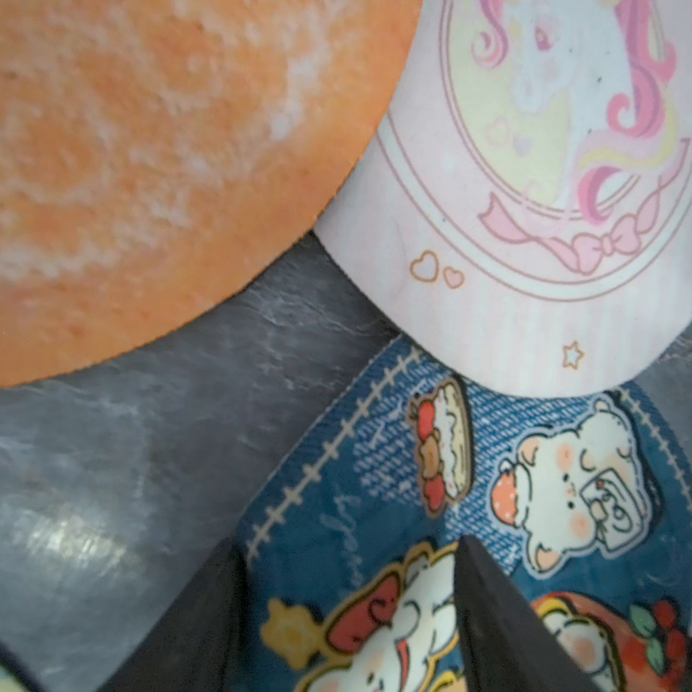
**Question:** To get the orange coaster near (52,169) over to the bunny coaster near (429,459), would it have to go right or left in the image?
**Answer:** right

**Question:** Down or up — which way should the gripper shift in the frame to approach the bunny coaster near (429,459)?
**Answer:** up

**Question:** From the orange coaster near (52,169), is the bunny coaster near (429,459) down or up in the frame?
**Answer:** down

